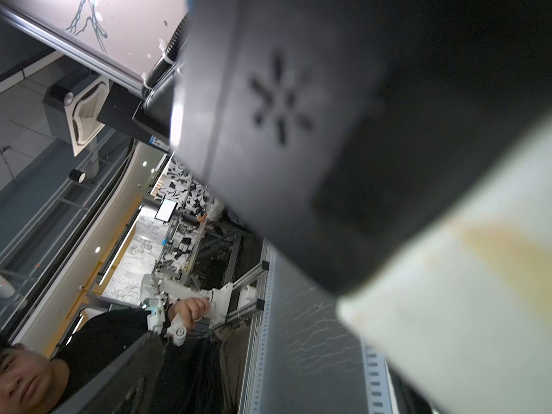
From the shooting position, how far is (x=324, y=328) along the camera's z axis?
0.466 metres

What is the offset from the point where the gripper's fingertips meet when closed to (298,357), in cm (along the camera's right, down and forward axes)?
(4.8, 25.2, 40.8)

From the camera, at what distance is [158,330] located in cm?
78.6

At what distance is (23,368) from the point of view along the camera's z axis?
607 millimetres

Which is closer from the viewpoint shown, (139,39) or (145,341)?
(145,341)

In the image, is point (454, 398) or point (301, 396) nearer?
point (454, 398)

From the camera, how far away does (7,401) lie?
1.879 ft

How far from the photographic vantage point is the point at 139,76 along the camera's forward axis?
0.624 meters

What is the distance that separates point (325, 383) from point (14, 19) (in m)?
1.051

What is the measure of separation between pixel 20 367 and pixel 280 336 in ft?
2.233

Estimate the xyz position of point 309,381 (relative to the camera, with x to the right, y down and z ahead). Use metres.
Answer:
(0.065, 0.316, 0.455)

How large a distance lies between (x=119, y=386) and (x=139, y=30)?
2.310 ft

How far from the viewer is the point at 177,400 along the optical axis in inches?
32.23

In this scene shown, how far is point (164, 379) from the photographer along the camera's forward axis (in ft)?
2.748

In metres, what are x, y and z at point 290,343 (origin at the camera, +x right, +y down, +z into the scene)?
(0.034, 0.296, 0.546)

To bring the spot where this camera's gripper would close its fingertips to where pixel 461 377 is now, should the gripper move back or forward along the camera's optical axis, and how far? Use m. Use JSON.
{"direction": "back", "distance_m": 0.068}

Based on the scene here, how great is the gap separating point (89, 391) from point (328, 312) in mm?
466

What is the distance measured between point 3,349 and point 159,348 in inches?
35.50

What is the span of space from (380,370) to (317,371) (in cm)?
14.6

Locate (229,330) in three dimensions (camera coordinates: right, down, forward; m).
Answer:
(-0.193, 0.475, 0.964)

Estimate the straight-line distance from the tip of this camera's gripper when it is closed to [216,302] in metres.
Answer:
0.995

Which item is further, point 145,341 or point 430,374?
point 145,341

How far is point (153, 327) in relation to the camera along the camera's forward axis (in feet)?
2.553

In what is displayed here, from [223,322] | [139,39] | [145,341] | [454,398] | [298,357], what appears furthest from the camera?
[223,322]

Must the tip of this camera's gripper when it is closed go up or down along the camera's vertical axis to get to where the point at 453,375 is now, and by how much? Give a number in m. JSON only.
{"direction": "up", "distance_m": 0.031}

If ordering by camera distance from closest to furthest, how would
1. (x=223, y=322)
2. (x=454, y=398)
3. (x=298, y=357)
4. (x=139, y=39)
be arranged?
(x=454, y=398) < (x=298, y=357) < (x=139, y=39) < (x=223, y=322)

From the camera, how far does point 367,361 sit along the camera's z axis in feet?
1.191
